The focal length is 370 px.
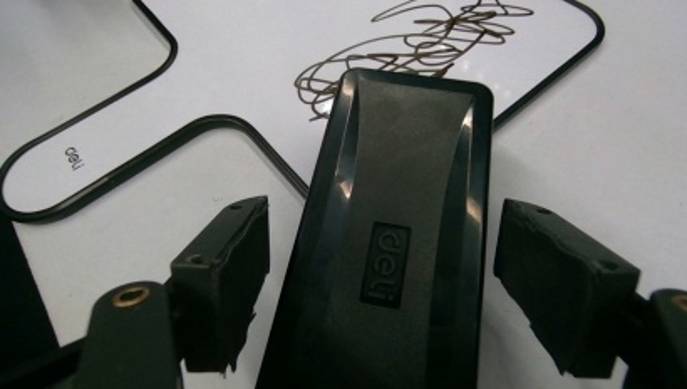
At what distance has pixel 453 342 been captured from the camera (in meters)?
0.072

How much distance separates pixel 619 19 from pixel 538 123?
0.080 meters

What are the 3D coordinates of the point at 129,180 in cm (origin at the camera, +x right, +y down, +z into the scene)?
(-8.7, -0.6, 14.7)

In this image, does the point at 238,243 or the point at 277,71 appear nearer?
the point at 238,243

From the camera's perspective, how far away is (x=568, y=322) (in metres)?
0.068

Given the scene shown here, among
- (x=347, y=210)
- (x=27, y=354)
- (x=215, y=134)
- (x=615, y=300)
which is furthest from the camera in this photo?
(x=215, y=134)

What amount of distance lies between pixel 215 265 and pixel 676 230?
0.147 metres

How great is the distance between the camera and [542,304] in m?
0.075

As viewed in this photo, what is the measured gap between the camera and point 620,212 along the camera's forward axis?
4.97 inches

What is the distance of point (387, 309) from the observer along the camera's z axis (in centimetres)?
7.6

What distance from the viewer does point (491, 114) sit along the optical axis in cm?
9.1

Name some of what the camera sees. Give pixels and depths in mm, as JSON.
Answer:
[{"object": "scribble", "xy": [419, 42], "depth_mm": 168}, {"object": "shiny black plastic eraser", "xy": [394, 235], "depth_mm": 82}]

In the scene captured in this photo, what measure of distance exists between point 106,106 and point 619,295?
0.193 metres

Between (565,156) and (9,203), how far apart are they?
217mm

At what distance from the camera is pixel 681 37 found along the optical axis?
163mm

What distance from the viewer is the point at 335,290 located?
0.260 feet

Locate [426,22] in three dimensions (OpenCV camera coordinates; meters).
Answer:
(0.040, -0.083, 0.174)

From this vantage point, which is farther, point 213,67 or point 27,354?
point 213,67
